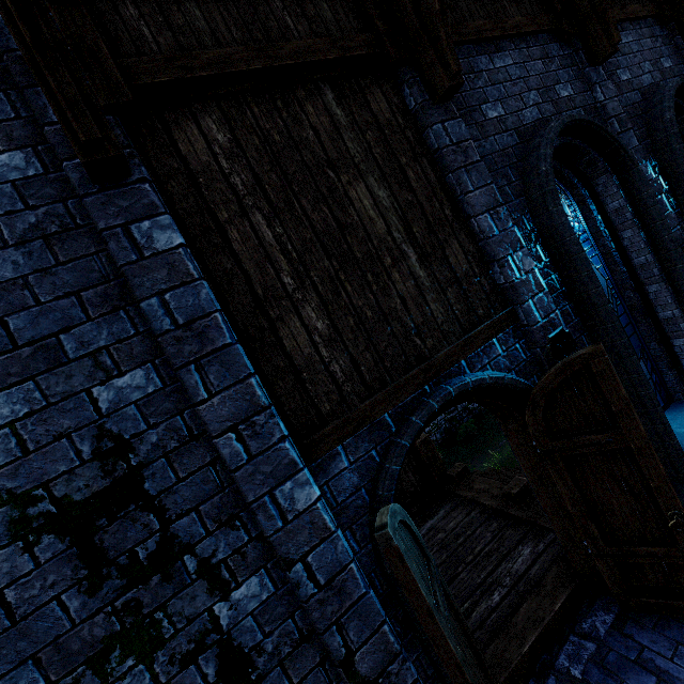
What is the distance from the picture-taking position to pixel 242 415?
7.36 ft

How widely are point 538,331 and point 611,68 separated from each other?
14.6ft

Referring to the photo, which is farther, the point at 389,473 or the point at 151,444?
the point at 389,473

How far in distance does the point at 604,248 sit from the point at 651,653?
4443mm

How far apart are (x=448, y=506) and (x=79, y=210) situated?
668 cm

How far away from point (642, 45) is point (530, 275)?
5138 millimetres

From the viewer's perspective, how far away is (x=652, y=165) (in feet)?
15.9

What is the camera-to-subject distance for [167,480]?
2.09 m

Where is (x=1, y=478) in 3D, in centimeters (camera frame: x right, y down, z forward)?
(-181, 72, 182)

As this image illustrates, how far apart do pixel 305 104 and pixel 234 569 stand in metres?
3.60

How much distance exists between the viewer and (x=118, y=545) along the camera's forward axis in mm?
1952

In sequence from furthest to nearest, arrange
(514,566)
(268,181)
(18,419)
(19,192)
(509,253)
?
(514,566) > (509,253) > (268,181) > (19,192) > (18,419)

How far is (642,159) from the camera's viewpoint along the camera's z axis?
4.63 m

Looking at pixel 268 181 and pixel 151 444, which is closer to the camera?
pixel 151 444

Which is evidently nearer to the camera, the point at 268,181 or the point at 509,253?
the point at 268,181

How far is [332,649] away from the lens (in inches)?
87.4

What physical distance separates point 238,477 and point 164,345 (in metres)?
0.96

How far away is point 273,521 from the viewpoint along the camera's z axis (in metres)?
2.21

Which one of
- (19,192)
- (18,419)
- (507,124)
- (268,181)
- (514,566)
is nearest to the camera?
(18,419)

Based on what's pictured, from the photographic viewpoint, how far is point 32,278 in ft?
6.57

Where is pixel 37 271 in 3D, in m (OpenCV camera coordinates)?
(-1.79, -0.41, 2.02)

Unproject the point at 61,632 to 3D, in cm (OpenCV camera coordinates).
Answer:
(-148, 153, 181)

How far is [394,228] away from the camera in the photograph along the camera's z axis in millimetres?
3107
